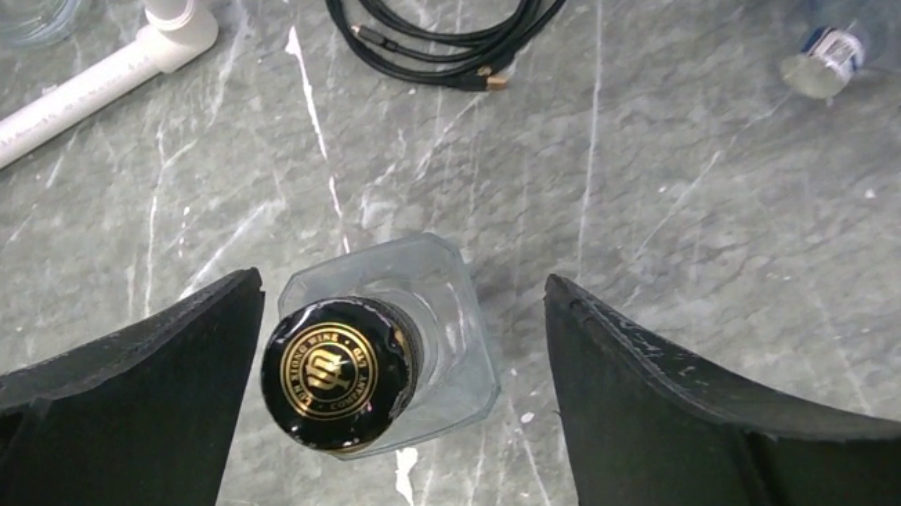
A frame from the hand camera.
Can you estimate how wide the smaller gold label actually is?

Somewhere near 0.7 inches.

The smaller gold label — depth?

Looks like 4.3 inches.

